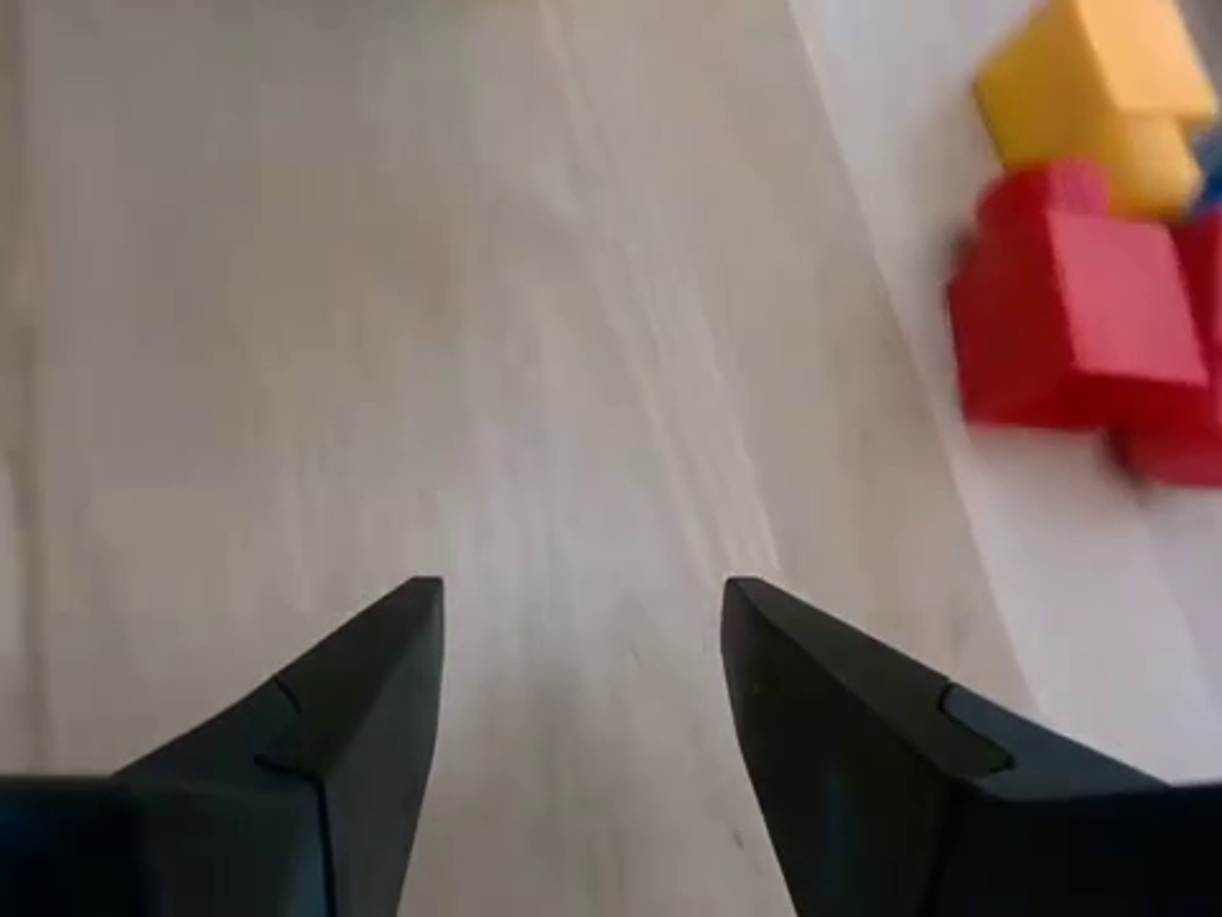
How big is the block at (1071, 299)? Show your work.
Physical span ≈ 5.8 cm
Opposite edges: (1052, 166), (1090, 428)
Span in pixels = sqrt((1090 - 1052)^2 + (428 - 166)^2) = 265 px
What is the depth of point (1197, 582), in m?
0.187
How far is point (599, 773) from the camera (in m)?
0.151
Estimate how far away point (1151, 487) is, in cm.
19.3
